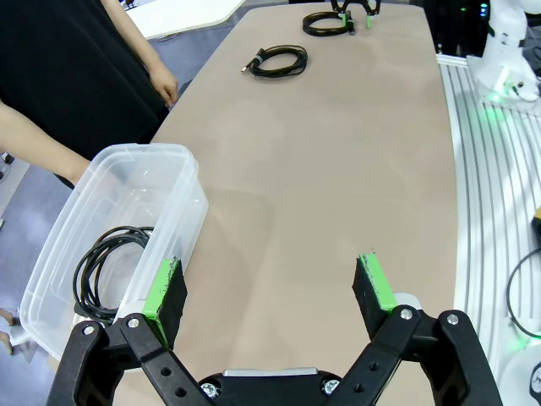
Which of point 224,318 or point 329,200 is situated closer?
point 224,318

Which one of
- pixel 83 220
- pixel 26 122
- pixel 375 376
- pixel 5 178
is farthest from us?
pixel 5 178

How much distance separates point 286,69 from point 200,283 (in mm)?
482

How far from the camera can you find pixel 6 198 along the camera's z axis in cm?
231.4

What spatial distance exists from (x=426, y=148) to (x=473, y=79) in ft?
1.709

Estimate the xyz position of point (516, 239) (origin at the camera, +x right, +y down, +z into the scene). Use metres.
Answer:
(0.498, 0.064, 0.472)

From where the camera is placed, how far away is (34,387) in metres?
1.284

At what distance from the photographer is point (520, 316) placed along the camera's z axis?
15.60 inches

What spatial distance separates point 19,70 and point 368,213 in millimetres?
714

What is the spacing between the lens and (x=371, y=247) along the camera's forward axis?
39.8 cm

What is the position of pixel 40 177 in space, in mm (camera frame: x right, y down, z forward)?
(-2130, -285, 2294)

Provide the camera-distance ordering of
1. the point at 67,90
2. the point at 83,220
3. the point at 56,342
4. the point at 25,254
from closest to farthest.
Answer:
the point at 56,342 → the point at 83,220 → the point at 67,90 → the point at 25,254

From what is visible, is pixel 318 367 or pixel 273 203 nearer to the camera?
pixel 318 367

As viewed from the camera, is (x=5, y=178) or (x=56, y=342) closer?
(x=56, y=342)

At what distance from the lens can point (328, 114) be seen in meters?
0.549

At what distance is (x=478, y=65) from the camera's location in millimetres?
709

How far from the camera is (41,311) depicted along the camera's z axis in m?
0.358

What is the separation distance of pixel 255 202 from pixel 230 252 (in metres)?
0.089

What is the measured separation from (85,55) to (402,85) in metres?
0.695

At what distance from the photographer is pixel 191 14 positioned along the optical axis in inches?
43.16

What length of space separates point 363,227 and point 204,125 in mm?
383

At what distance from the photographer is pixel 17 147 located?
1.568 feet

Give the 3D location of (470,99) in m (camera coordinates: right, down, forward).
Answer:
(0.558, -0.301, 0.687)
